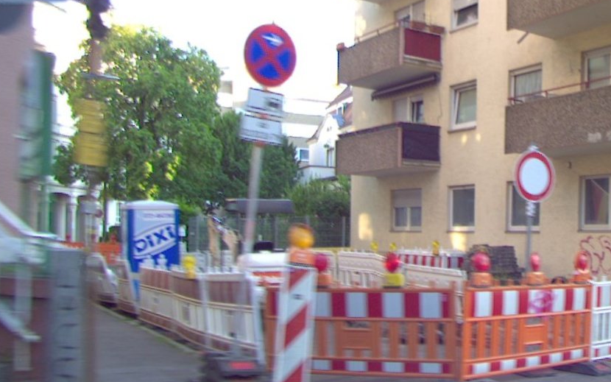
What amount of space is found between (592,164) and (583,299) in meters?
8.52

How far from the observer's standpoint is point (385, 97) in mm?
23766

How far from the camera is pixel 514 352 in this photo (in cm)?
934

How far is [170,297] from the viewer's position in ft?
40.3

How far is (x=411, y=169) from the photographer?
22.2 meters

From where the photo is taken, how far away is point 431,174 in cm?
2130

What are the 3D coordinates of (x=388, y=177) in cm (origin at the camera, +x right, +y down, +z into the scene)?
(268, -44, 2337)

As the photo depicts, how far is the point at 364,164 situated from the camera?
2184 centimetres

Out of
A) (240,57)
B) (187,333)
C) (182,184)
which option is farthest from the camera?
(182,184)

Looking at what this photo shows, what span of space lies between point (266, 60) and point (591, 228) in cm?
1102

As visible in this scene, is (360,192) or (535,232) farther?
(360,192)

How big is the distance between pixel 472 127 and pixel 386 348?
36.5 ft

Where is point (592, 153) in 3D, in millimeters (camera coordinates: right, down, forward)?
(6458, -855, 15748)

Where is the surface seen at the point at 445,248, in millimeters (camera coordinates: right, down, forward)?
(3757, 1475, 19246)

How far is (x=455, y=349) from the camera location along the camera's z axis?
9.61 meters

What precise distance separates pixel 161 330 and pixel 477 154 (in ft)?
36.1

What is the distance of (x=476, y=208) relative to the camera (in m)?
19.2

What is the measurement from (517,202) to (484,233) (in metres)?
1.18

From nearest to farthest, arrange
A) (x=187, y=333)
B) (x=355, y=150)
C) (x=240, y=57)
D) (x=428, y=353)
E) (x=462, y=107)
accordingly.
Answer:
(x=240, y=57), (x=428, y=353), (x=187, y=333), (x=462, y=107), (x=355, y=150)

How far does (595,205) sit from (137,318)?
32.8 feet

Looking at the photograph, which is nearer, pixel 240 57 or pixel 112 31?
pixel 112 31

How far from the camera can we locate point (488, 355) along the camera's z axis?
901cm

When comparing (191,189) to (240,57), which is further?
(191,189)
